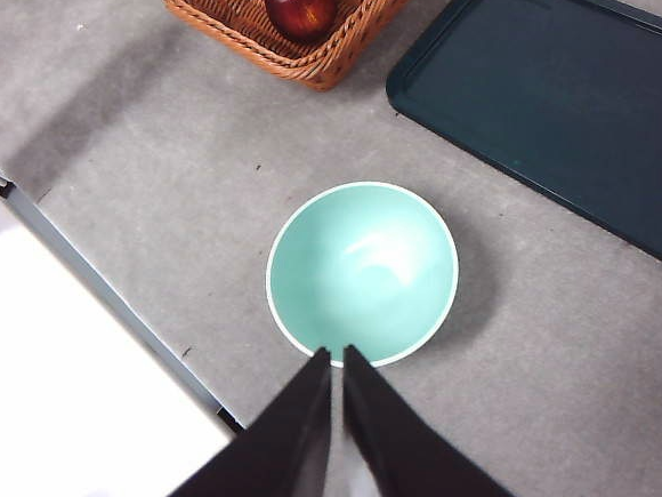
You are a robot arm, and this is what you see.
the spot at [646, 410] or the spot at [550, 182] farther away: the spot at [550, 182]
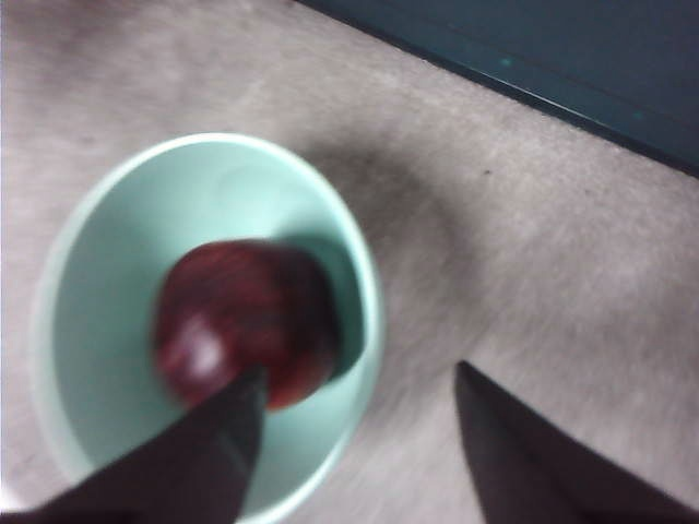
the spot at [482, 409] or the spot at [102, 179] farther away: the spot at [102, 179]
